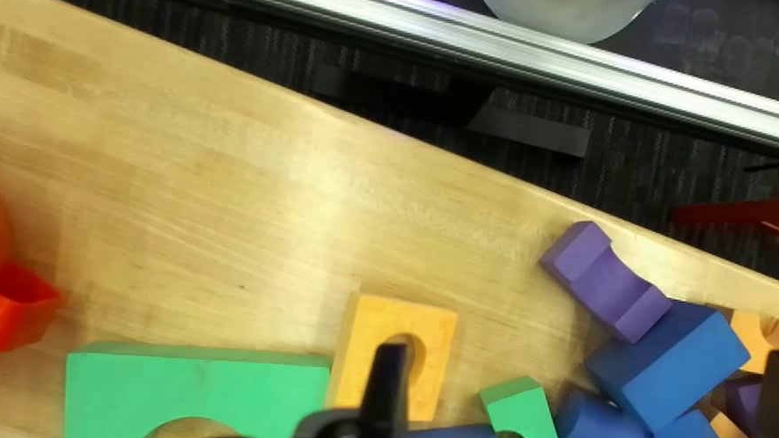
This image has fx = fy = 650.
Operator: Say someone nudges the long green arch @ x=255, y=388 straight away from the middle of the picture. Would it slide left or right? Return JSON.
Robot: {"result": "left"}
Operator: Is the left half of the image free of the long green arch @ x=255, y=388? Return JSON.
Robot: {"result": "no"}
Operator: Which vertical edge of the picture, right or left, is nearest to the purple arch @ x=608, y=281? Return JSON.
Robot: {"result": "right"}
